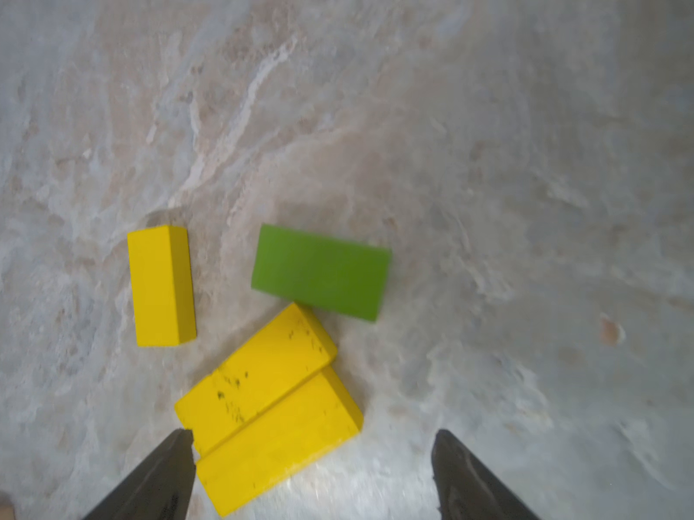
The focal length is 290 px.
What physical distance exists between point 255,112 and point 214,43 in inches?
1.83

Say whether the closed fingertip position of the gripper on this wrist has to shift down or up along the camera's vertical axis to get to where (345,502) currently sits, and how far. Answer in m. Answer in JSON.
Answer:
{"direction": "down", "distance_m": 0.058}

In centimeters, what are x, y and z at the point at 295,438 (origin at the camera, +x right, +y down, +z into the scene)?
(-2.5, 7.9, 13.2)

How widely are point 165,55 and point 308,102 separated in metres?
0.098

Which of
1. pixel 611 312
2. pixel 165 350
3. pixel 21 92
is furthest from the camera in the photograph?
pixel 21 92

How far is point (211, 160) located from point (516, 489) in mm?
206

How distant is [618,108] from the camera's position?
0.408ft

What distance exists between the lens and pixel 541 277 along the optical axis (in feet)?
0.419

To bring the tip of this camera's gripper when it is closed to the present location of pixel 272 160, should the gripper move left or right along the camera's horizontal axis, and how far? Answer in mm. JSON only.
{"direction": "left", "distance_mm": 28}

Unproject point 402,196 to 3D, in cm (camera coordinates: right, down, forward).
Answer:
(2.4, -2.6, 13.8)

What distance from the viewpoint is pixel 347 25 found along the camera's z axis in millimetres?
144

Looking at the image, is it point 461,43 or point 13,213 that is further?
point 13,213

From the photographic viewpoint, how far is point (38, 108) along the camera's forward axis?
187 mm

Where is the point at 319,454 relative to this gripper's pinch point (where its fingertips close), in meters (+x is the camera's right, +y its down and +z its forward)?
(-0.001, 0.028, 0.038)

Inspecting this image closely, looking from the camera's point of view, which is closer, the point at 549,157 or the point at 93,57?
the point at 549,157

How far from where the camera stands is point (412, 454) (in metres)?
0.136

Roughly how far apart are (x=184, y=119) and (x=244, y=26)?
57mm

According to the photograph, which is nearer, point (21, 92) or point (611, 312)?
point (611, 312)

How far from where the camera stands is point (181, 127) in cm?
16.2

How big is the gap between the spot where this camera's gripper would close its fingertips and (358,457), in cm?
6.2

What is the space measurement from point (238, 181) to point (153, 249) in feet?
0.191

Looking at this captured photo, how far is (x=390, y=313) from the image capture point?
0.138 m

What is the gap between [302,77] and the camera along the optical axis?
0.148 meters

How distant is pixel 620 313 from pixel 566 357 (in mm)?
24

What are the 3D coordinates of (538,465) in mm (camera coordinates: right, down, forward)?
(77, 78, 126)

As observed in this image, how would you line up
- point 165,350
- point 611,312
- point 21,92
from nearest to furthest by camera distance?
point 611,312, point 165,350, point 21,92

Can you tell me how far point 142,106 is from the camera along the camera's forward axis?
0.169 meters
